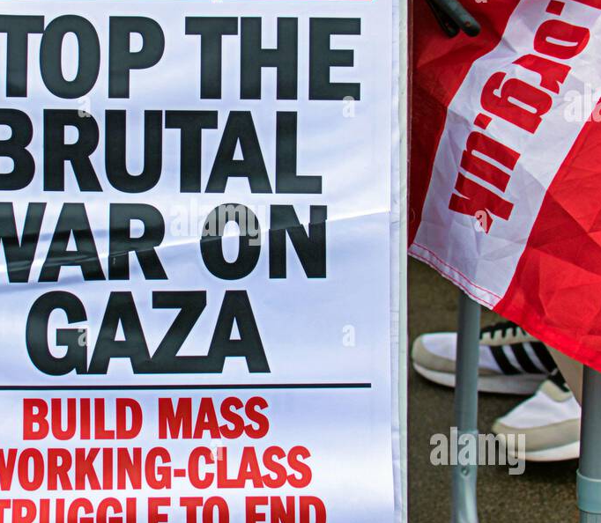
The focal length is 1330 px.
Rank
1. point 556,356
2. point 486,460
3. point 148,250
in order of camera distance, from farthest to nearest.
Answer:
point 486,460 → point 556,356 → point 148,250

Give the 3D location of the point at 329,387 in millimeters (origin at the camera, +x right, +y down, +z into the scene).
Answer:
(32, 143, 1513)

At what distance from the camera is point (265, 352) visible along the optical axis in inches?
59.2

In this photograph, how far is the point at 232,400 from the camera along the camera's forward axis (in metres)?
1.51

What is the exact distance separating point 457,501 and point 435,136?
102 centimetres

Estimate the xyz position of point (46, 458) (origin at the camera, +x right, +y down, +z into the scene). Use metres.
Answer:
(-0.29, 0.22, 1.49)

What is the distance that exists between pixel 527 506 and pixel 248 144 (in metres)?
1.53

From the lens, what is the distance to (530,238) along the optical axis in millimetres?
1549

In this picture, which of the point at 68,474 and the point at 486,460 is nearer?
the point at 68,474

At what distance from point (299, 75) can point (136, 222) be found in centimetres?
25

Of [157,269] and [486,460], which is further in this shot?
[486,460]

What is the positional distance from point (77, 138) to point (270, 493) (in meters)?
0.46

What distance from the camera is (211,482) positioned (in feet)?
4.94

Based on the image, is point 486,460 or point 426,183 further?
point 486,460

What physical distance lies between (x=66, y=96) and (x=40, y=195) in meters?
0.11

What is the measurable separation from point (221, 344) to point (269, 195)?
18 centimetres

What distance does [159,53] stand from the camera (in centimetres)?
148

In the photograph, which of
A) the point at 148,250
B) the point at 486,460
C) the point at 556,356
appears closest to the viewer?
the point at 148,250

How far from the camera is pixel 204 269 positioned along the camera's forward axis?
1491 mm

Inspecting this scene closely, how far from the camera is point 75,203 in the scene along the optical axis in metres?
1.48

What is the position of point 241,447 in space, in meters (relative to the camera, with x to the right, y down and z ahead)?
(-0.07, 0.21, 1.51)

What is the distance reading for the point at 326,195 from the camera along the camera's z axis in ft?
4.92

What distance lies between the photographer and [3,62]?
1.46m
